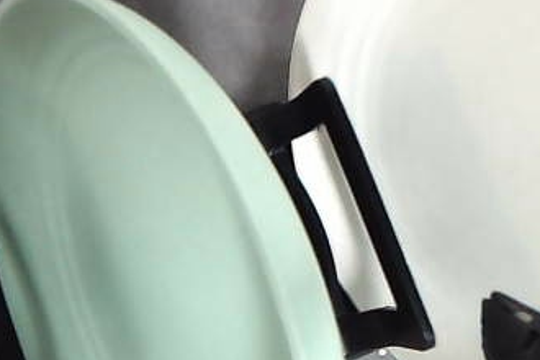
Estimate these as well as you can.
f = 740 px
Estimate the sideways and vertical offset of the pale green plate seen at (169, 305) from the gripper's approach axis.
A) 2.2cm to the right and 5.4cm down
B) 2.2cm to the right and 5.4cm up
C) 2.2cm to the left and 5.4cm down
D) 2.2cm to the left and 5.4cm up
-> C
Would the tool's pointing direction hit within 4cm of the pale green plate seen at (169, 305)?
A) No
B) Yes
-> A
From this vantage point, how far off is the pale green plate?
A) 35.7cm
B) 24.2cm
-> B
